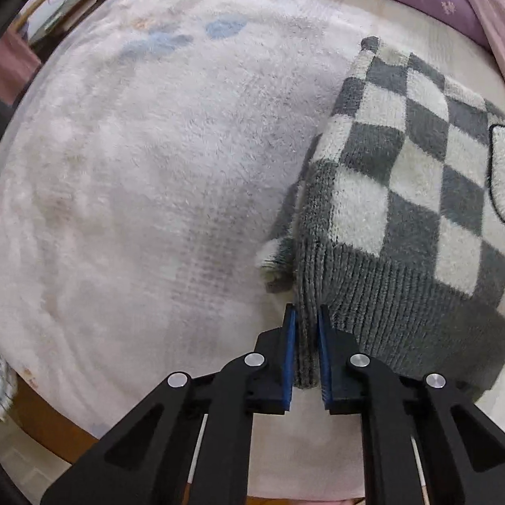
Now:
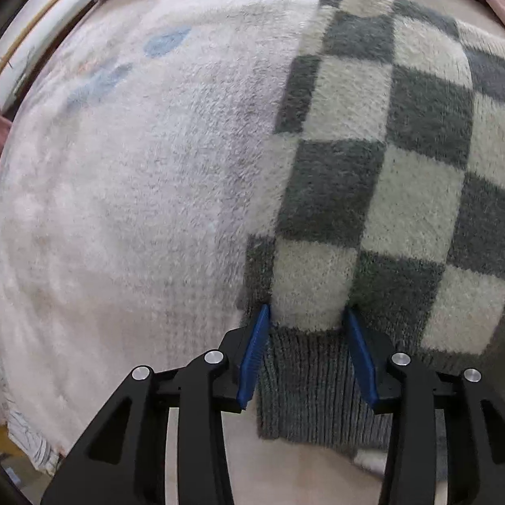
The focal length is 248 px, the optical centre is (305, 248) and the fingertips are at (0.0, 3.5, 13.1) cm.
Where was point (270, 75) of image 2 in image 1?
[303, 81]
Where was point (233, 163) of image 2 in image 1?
[267, 135]
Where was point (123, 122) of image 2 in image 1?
[179, 82]
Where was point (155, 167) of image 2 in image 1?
[206, 123]
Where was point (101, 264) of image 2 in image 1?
[137, 185]
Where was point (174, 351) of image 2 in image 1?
[187, 263]
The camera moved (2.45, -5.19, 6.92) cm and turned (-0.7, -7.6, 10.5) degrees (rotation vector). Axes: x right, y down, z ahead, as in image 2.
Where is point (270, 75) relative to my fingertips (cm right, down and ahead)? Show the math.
Match in image 1: (303, 81)
Lens distortion: large, but it mostly cancels out here
Without the rotation = (303, 81) rotated by (0.7, 7.6, -10.5) degrees = (305, 77)
Shift in x = 305 - 270 = 35 px
Pixels from centre = 305 - 305 = 0 px
Depth = (focal length · move right - pixels from centre · move ahead) / shift = (248 · 2.45 - 0 · 6.92) / 35 = (607.6 - 0) / 35 = 607.6 / 35 = 17.4 cm
Right of the camera ≈ -3.0 cm
Down from the camera ≈ -14.8 cm
From the fingertips = (right, down, depth) - fingertips = (-3.0, -14.8, 17.4) - (0.0, 3.5, 13.1) = (-3.0, -18.3, 4.3) cm
Would the fingertips close on that exact spot? no
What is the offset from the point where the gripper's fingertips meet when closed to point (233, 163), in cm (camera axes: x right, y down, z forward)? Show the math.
Match in image 1: (267, 135)
Lens distortion: large, but it mostly cancels out here
Without the rotation = (267, 135) rotated by (0.7, 7.6, -10.5) degrees = (280, 139)
Shift in x = 280 - 233 = 47 px
Pixels from centre = 280 - 305 = -25 px
Depth = (focal length · move right - pixels from centre · move ahead) / shift = (248 · 2.45 - (-25) · 6.92) / 47 = (607.6 - (-173)) / 47 = 780.6 / 47 = 16.6 cm
Right of the camera ≈ -5.2 cm
Down from the camera ≈ -6.1 cm
From the fingertips = (right, down, depth) - fingertips = (-5.2, -6.1, 16.6) - (0.0, 3.5, 13.1) = (-5.2, -9.6, 3.5) cm
Would the fingertips close on that exact spot? no
